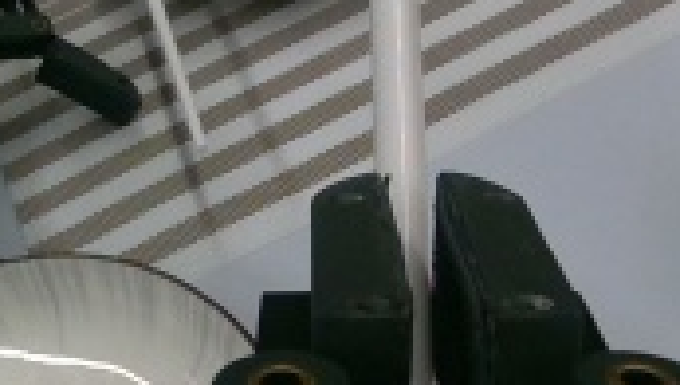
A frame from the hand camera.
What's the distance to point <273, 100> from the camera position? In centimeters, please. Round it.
About 34 cm.
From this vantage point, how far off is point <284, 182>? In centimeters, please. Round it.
About 31 cm.
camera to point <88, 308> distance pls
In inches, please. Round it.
Somewhere near 10 in.
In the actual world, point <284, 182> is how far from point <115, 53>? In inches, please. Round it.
4 in
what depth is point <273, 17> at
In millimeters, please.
I'd estimate 362 mm.
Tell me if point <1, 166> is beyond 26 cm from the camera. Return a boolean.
True
